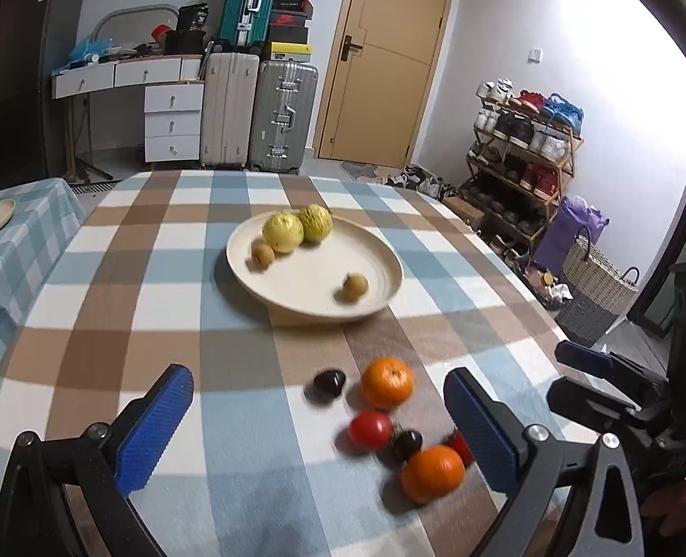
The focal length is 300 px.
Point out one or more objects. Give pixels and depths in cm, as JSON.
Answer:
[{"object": "checked cloth", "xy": [129, 316], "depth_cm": 29.5}, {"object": "small tan longan", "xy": [262, 255], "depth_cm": 41.0}, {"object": "cream plate", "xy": [375, 247], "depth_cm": 51.2}, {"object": "red tomato", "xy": [371, 430], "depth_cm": 23.8}, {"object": "dark glossy cherry", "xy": [330, 386], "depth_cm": 27.8}]

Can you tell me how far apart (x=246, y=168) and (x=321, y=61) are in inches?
60.32

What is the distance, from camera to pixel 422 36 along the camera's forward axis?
2.562 metres

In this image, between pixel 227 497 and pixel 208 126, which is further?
pixel 208 126

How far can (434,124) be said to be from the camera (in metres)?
3.254

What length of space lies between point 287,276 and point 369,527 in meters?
0.336

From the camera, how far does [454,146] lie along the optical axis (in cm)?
298.8

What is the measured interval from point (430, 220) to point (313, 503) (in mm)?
696

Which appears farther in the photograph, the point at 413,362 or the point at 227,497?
the point at 413,362

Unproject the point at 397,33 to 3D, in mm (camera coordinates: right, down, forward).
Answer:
(674, -2712, 2481)

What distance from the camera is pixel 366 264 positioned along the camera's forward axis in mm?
487

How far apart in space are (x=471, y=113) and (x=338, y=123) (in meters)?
1.484

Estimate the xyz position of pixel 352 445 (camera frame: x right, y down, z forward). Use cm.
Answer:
(1.1, 15.7, 25.4)

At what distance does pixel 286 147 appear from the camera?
7.016 feet

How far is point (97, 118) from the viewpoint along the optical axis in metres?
1.826

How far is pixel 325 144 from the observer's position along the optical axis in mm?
3156

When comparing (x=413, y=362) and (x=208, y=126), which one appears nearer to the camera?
(x=413, y=362)

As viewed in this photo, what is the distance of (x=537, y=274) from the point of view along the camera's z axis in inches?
43.11
